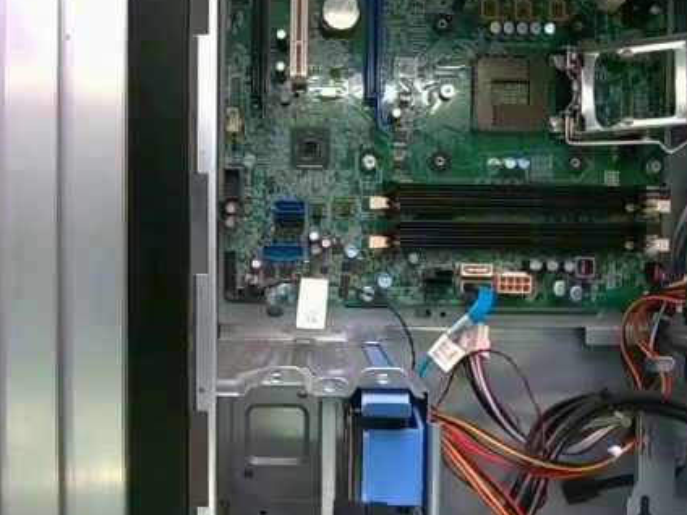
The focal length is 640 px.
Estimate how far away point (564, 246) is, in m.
0.353
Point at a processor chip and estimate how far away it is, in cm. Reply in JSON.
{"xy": [507, 83], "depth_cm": 35.3}
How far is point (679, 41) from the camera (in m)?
0.329
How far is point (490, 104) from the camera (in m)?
0.353
